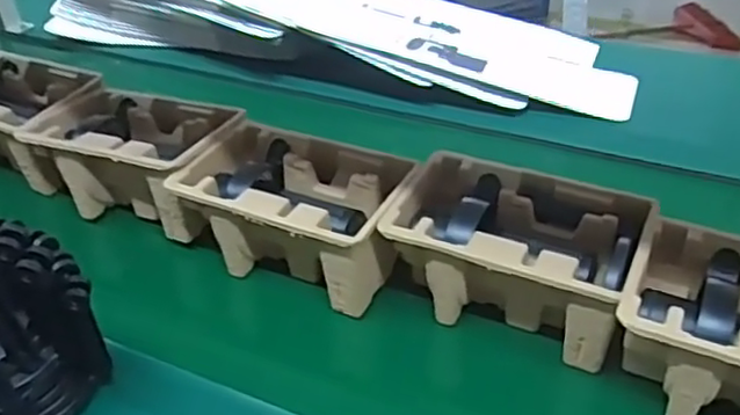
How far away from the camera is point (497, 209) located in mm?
703

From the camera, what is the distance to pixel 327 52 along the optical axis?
1100mm

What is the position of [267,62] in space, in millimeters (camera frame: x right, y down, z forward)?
(-167, -237, 1175)

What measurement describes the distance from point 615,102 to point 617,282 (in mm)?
497

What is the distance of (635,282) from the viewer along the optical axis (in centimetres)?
57.5

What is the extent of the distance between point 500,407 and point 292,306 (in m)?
0.245

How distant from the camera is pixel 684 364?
21.90 inches

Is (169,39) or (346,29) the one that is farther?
(169,39)

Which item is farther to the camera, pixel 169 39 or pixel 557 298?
pixel 169 39

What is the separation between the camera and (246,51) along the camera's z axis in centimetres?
117.0

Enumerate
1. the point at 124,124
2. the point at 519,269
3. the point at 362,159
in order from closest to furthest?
the point at 519,269, the point at 362,159, the point at 124,124

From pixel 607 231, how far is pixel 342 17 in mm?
636

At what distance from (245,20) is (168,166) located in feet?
1.513

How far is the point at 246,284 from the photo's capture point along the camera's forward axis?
2.626ft

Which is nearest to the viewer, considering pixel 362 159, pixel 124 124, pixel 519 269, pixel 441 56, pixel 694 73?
pixel 519 269

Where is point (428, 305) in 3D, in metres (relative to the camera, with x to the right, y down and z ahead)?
(0.058, 0.096, 0.709)

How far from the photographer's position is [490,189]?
70.6 centimetres

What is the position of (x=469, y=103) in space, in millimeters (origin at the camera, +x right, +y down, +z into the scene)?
(146, -153, 1059)

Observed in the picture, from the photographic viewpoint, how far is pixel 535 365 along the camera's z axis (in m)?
0.669

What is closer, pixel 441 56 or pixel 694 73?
pixel 441 56

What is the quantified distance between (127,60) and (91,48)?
88 millimetres

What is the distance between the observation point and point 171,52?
1.263 m

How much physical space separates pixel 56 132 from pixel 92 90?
99 mm
